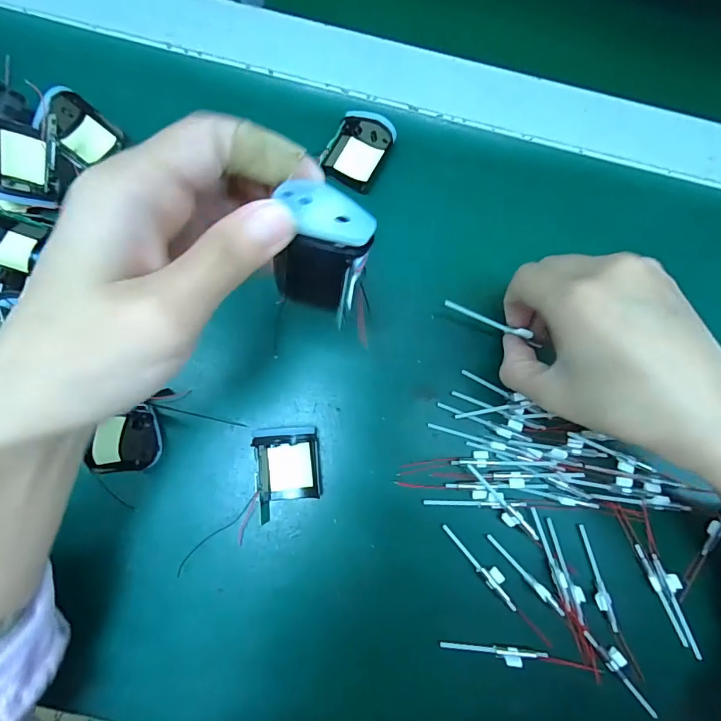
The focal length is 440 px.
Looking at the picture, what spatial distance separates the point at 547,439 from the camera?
0.268 metres

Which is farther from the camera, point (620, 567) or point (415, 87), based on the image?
point (415, 87)

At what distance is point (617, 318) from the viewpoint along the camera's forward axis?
18.5 cm

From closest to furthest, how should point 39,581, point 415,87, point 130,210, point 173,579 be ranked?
point 130,210 < point 39,581 < point 173,579 < point 415,87

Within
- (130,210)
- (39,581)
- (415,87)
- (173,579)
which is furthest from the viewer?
(415,87)

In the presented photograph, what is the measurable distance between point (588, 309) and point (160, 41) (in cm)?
31.8

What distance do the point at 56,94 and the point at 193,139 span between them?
8.34 inches

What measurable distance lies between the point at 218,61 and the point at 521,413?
0.303m

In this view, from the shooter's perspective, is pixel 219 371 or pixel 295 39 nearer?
pixel 219 371

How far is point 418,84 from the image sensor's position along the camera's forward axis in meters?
0.302

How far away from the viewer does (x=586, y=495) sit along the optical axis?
0.264m

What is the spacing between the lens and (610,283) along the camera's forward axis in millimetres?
185

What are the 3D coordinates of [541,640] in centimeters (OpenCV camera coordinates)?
(10.3, 16.0, 25.4)

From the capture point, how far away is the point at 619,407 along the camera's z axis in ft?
0.633

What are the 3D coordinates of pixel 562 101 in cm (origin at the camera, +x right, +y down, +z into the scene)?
(13.9, -17.7, 30.5)

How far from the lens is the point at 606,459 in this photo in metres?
0.268

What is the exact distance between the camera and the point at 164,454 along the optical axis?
0.263m

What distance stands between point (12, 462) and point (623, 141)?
0.376m

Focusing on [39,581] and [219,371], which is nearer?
[39,581]

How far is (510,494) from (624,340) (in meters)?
0.117

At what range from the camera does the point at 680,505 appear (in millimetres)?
265

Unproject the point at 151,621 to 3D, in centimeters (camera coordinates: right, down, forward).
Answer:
(-11.7, 14.6, 24.9)

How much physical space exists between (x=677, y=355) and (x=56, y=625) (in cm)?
30.0
